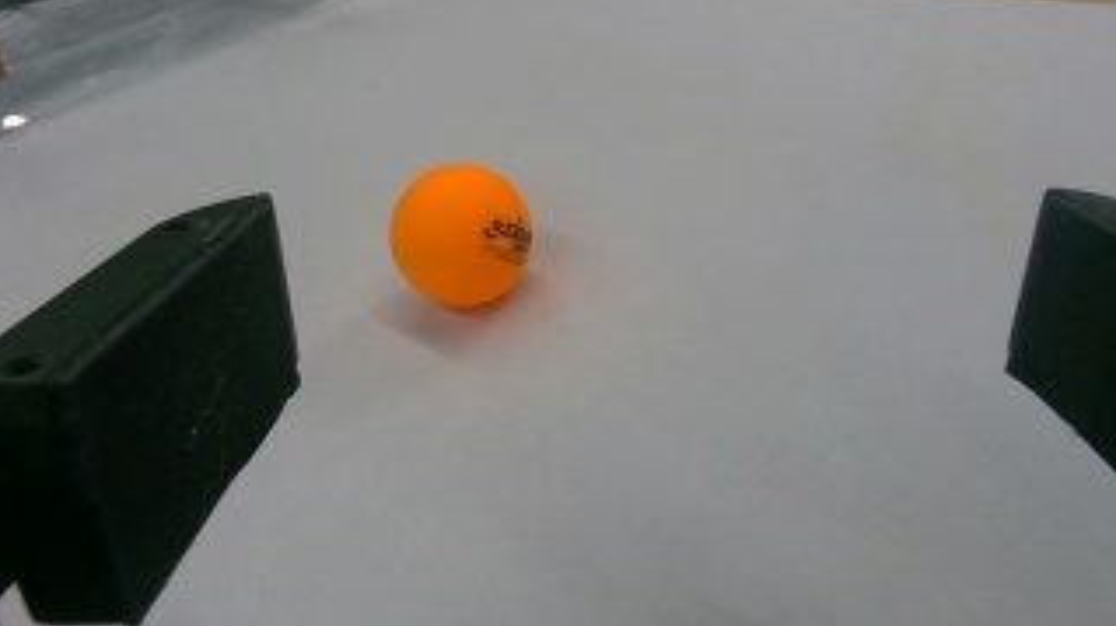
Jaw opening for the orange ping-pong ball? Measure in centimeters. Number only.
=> 3.9
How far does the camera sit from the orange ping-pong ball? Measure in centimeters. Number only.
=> 20.2
